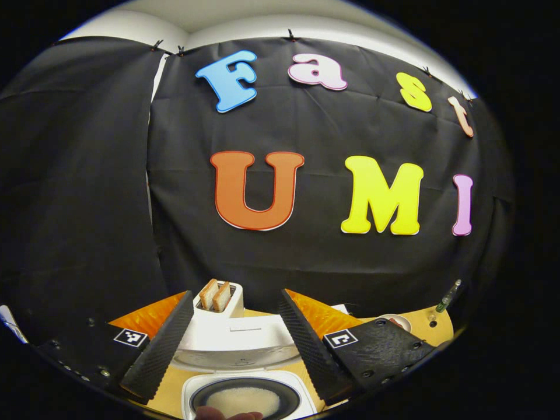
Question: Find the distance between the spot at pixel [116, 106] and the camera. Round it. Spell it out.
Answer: thirty-four centimetres

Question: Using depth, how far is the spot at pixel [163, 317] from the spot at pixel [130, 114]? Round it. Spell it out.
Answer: seventy-two centimetres

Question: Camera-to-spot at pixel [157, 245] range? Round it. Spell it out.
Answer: fifty-nine centimetres

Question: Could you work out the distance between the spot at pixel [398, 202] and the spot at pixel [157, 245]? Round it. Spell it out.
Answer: ninety centimetres

